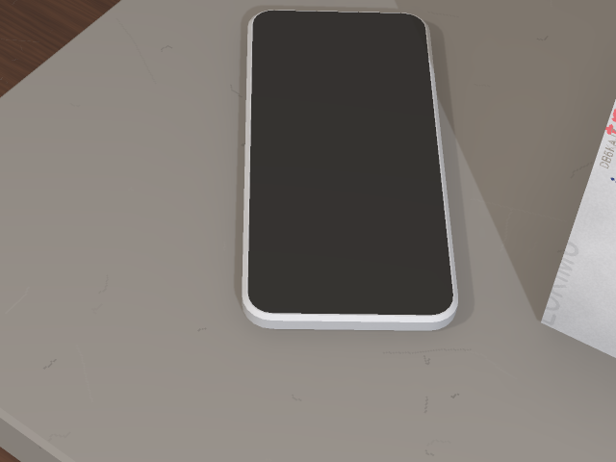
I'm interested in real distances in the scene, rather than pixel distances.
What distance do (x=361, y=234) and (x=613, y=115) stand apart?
0.120m

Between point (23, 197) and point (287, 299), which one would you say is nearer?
point (287, 299)

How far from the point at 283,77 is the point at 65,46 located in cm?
9.1

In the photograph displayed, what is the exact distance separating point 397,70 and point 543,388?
0.478 feet

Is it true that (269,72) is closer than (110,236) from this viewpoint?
No

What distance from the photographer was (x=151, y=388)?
0.414 meters

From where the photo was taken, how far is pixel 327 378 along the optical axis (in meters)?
0.419

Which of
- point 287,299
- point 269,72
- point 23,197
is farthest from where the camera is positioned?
point 269,72

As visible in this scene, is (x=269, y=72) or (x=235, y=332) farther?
(x=269, y=72)

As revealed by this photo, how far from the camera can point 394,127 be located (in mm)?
479

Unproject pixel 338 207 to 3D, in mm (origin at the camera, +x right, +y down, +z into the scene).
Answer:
(11, -8, 454)

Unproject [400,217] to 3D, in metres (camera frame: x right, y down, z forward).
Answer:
(0.033, -0.005, 0.453)

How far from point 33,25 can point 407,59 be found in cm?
108.0

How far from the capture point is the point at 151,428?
0.405 meters

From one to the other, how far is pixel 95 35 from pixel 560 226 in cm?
20.2

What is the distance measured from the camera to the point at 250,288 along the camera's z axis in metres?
0.431

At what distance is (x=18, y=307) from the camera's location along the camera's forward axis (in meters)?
0.431

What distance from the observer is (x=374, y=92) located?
0.490 metres

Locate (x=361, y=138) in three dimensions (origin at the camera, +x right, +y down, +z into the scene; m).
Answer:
(0.020, -0.035, 0.475)

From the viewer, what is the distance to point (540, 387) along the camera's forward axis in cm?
42.1

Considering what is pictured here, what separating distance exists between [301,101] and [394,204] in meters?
0.060

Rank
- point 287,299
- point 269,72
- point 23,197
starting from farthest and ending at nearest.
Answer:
point 269,72 → point 23,197 → point 287,299

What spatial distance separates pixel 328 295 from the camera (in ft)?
1.411
